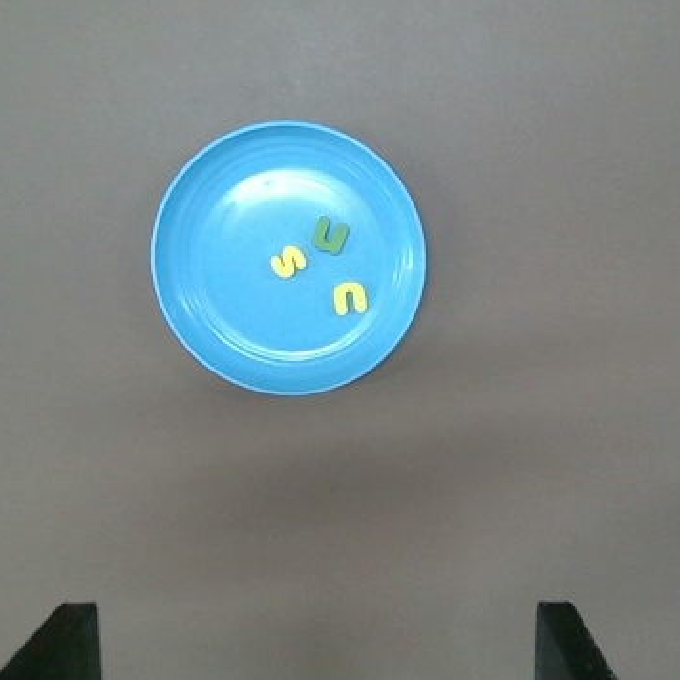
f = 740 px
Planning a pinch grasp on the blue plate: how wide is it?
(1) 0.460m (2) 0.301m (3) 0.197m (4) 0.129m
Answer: 3
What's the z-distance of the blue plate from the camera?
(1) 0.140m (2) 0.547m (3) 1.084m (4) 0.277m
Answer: 2
